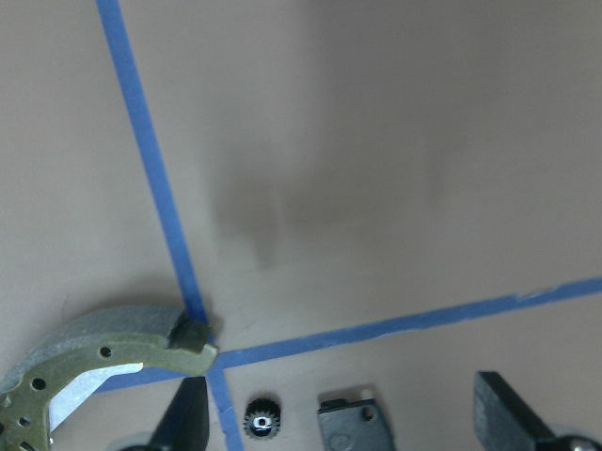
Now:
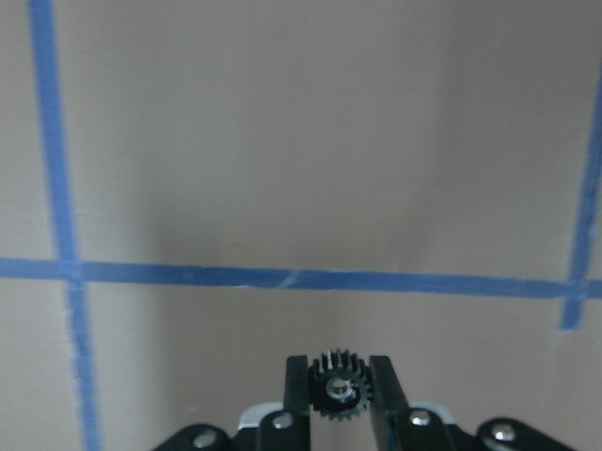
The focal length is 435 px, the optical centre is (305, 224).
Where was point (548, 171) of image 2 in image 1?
out of view
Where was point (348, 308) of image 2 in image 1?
out of view
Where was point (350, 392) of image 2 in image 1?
moved
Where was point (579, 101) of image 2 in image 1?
out of view
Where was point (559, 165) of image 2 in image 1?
out of view
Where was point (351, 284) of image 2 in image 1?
out of view
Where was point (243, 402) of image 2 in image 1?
out of view
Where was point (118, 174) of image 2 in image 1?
out of view
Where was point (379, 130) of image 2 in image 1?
out of view
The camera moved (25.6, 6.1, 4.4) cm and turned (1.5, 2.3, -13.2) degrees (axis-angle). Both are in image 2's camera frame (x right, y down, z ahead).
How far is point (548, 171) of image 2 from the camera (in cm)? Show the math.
Same point in image 1: out of view, so can't triangulate
Depth ≈ 20.0 cm
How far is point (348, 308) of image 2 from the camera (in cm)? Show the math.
Same point in image 1: out of view, so can't triangulate
Depth ≈ 21.4 cm
